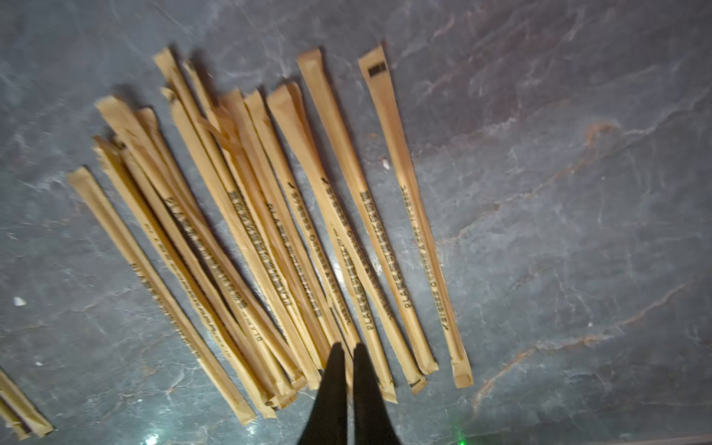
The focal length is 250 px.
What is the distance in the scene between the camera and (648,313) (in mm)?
188

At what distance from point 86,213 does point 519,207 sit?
1.034 ft

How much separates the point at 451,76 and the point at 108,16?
0.690ft

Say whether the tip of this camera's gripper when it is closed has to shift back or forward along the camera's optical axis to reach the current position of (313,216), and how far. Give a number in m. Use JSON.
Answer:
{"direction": "forward", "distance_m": 0.086}

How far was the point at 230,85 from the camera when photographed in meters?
0.158

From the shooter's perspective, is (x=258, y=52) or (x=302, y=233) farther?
(x=302, y=233)

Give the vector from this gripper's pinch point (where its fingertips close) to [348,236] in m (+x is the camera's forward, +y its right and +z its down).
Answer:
(0.076, -0.002, -0.039)

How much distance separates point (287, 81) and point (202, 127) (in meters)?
0.062

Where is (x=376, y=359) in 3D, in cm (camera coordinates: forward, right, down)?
(20.7, 2.1, 10.9)

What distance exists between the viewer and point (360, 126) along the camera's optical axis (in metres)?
0.161

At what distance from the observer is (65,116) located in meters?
0.169

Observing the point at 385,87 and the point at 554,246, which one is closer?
the point at 385,87

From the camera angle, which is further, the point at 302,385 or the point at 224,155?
the point at 302,385

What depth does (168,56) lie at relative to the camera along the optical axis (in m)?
0.154

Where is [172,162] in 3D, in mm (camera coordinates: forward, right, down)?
(172, -123, -35)

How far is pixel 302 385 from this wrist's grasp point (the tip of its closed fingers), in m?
0.159

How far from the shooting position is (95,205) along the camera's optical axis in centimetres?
18.4

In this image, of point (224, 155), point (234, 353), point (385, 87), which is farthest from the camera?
point (234, 353)

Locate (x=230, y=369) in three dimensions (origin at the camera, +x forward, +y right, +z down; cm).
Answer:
(22.5, -10.9, 12.7)

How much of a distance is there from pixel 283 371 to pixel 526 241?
22.0cm

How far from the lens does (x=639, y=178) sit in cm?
16.2

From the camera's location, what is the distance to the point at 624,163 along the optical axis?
160 millimetres

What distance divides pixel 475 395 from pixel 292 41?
29.0cm

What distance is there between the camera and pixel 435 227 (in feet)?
0.582

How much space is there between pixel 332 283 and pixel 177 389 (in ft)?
0.613

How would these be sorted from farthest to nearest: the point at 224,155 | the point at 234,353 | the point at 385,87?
the point at 234,353 > the point at 224,155 > the point at 385,87

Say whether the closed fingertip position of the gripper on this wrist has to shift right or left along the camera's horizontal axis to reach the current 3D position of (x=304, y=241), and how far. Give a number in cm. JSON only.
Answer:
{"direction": "left", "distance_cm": 3.6}
